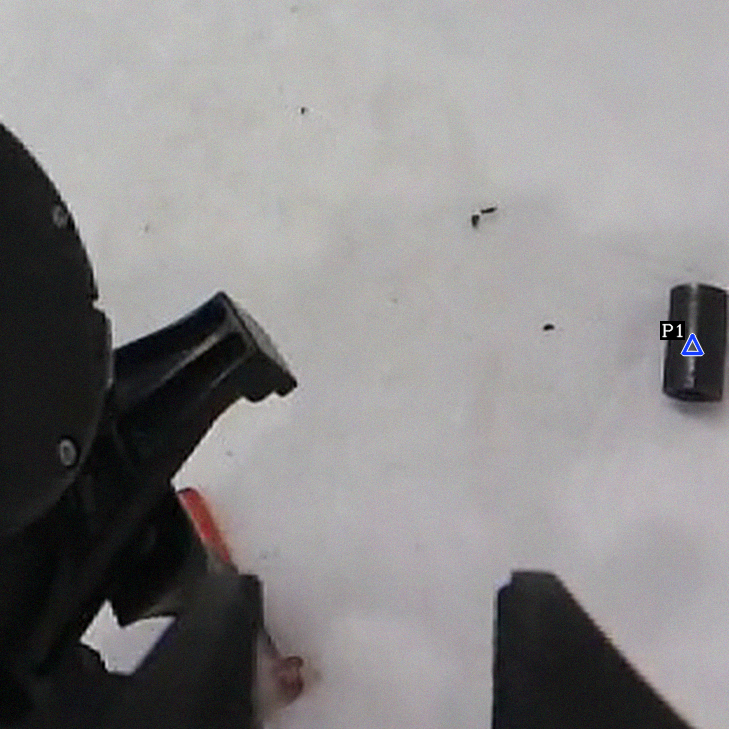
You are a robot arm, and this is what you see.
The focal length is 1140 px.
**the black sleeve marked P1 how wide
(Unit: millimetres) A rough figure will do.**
18

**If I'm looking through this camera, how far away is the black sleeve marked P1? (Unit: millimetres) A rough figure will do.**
336

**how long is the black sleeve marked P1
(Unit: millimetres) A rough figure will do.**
35

